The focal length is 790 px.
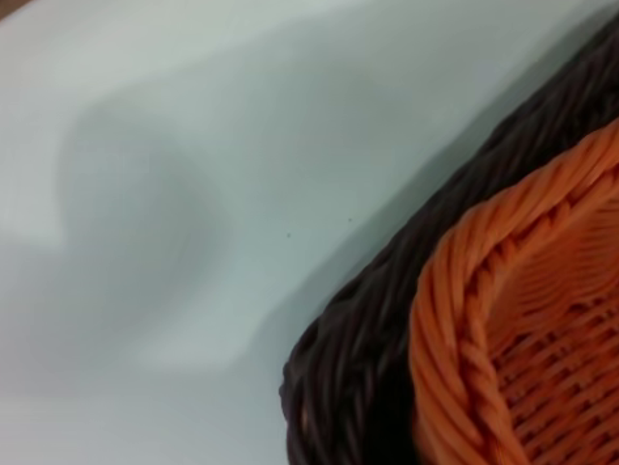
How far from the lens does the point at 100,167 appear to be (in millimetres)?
254

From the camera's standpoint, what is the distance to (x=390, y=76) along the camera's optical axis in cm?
29.7

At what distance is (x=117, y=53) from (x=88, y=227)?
0.06m

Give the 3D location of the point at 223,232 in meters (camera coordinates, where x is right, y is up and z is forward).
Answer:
(-0.030, 0.000, 0.274)

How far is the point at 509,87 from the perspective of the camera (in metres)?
0.32

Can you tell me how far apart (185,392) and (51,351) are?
0.152ft

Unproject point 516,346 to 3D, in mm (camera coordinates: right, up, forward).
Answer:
(76, -42, 292)

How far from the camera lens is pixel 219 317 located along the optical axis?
0.28 m

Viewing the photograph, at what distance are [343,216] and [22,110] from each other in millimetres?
115

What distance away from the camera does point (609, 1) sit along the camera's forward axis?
34.1 centimetres

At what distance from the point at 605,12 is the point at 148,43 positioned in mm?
202

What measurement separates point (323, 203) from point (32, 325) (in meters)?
0.11

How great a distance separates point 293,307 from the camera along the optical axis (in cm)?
28.8

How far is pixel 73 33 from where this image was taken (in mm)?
247

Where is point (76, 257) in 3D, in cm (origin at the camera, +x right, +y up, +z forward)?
(-7.3, -0.8, 25.3)

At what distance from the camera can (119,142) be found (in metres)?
0.26

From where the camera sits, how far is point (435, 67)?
305 millimetres

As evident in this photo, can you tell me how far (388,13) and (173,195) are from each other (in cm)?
10.6
